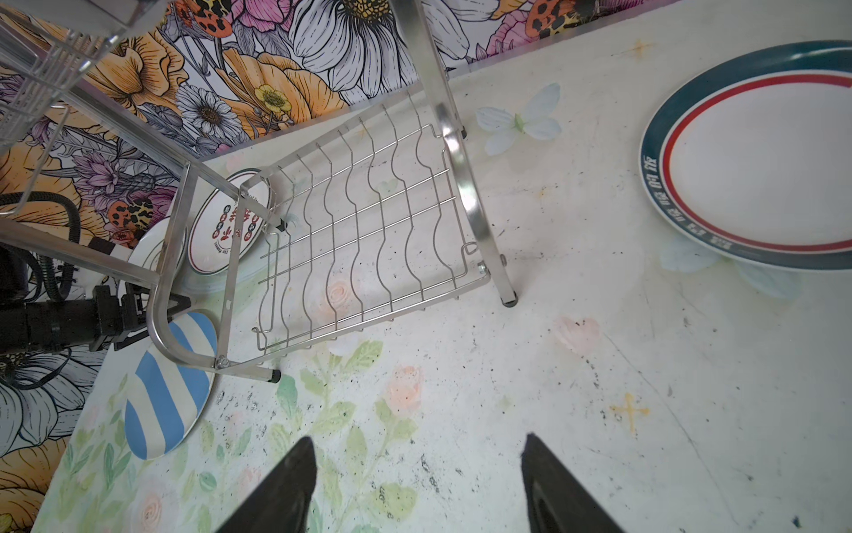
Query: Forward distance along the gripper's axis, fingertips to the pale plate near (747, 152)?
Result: The pale plate near (747, 152): 22.1 centimeters.
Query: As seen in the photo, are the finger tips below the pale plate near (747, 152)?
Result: Yes.
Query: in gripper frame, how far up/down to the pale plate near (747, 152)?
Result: The gripper should go 6.4 centimeters up.
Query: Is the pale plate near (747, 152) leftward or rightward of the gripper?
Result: Right, as far as I can tell.
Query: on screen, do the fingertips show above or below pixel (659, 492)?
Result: The fingertips appear above pixel (659, 492) in the picture.
